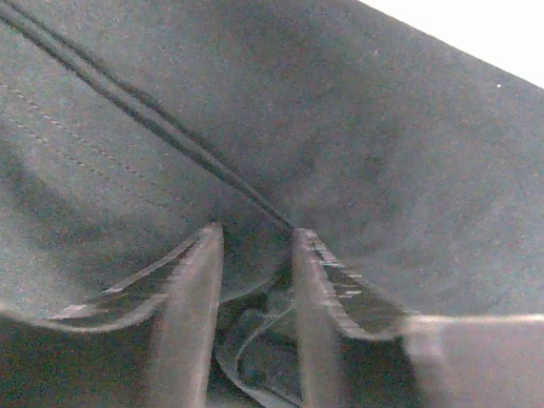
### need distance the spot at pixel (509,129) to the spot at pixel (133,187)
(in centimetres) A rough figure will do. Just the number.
14

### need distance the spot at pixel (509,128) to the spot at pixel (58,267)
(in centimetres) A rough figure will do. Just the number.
18

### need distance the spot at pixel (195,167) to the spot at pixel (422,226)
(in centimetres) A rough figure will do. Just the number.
10

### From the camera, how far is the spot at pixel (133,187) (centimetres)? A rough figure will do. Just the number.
14

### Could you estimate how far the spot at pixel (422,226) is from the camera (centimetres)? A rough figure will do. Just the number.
17

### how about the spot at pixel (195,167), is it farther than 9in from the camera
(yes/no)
No

